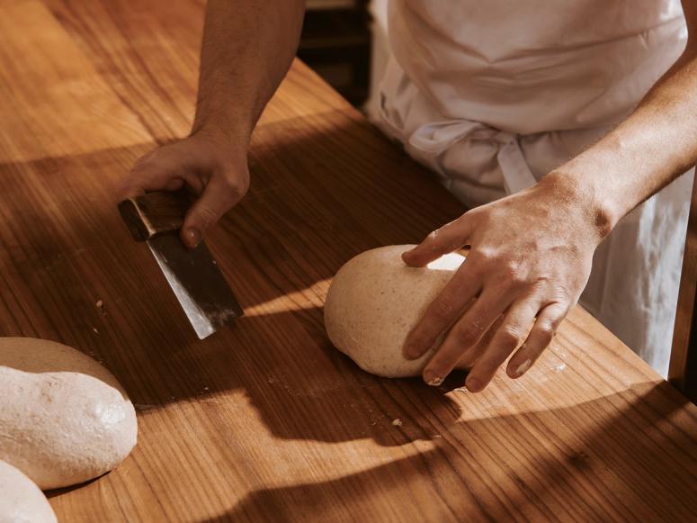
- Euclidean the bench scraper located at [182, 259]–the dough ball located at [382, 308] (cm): 16
